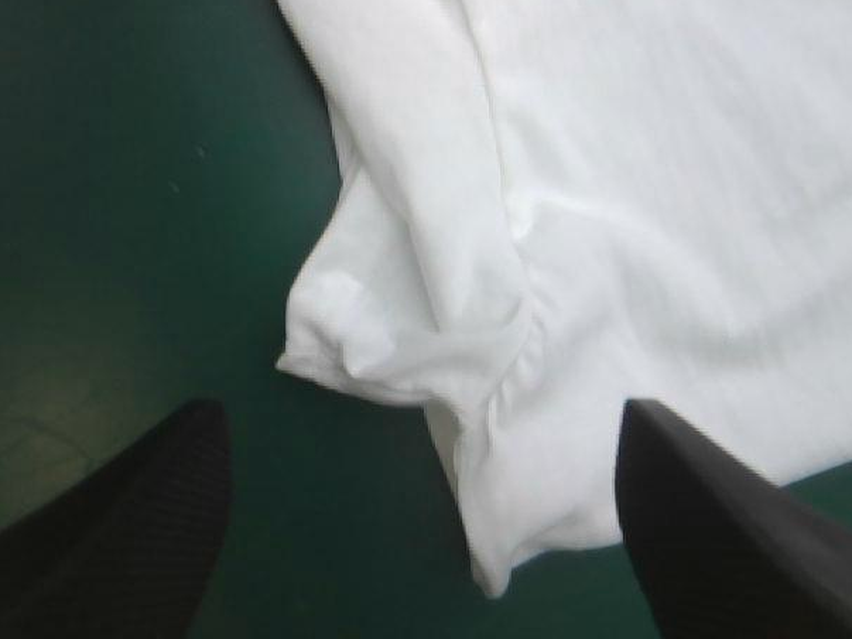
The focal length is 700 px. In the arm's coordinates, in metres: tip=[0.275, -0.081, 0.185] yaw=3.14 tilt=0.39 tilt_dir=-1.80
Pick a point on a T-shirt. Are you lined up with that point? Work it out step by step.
T-shirt: pixel (428, 315)
Where the gripper would land: (398, 371)
Error right in the image: about 0.010 m
Error up in the image: about 0.017 m
Image right, in the arm's axes = (cos(yaw), sin(yaw)) = (cos(3.14), sin(3.14)) = (-1.000, 0.002)
Image up, in the arm's axes = (-sin(yaw), cos(yaw)) = (-0.002, -1.000)
Move = error right * image right + error up * image up = 0.010 * (-1.000, 0.002) + 0.017 * (-0.002, -1.000) = (-0.010, -0.017) m
New position = tip + move = (0.275, -0.081) + (-0.010, -0.017) = (0.265, -0.098) m
Length of the move = sqrt((-0.010)^2 + (-0.017)^2) = 0.01972 m
Lined up (within 0.02 m)? 0.01972 < 0.02, so yes
